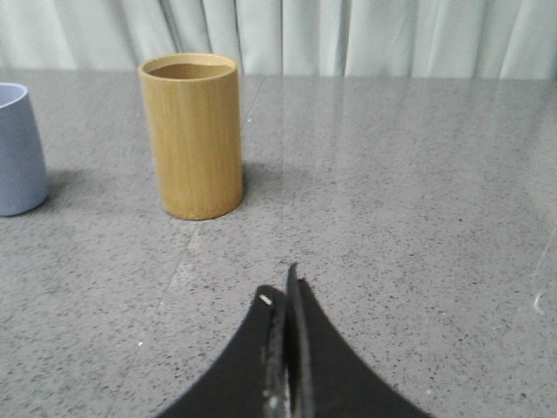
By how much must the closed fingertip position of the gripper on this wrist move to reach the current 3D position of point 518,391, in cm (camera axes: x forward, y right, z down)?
(12.8, 13.4, 7.7)

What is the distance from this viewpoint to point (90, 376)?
259 millimetres

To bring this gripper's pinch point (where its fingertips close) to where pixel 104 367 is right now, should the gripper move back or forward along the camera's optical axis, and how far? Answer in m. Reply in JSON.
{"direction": "forward", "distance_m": 0.147}

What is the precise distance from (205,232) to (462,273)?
211 mm

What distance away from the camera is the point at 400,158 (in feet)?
1.61

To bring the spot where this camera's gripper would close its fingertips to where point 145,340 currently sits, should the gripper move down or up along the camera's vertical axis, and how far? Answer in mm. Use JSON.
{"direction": "down", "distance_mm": 60}

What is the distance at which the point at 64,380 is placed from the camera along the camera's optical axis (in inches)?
10.11

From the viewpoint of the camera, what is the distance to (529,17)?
65.4 cm

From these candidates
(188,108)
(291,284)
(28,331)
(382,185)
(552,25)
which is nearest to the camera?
(291,284)

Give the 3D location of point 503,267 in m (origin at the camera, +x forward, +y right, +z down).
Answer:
(0.333, 0.175, 0.053)

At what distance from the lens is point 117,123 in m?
0.59

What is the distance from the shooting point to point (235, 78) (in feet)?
1.16

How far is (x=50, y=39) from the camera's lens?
775 millimetres

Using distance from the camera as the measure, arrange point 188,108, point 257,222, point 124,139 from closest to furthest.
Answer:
1. point 188,108
2. point 257,222
3. point 124,139

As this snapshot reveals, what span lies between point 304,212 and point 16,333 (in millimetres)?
241

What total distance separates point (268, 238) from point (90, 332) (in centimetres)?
15.3

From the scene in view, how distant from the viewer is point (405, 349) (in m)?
0.27

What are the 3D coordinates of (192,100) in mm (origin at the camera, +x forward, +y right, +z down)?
(332, -64, -76)

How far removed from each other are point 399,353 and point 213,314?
125mm

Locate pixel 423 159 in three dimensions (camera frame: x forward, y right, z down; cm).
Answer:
(48.8, 16.7, -4.4)

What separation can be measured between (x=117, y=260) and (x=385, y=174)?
281 millimetres

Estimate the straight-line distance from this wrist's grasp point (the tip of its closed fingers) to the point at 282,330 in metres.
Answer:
0.03

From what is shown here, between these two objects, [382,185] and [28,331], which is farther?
[382,185]

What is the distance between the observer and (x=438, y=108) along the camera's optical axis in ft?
2.02

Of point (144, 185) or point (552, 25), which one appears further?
point (552, 25)

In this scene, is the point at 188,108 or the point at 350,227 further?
the point at 350,227

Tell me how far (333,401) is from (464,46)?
29.51 inches
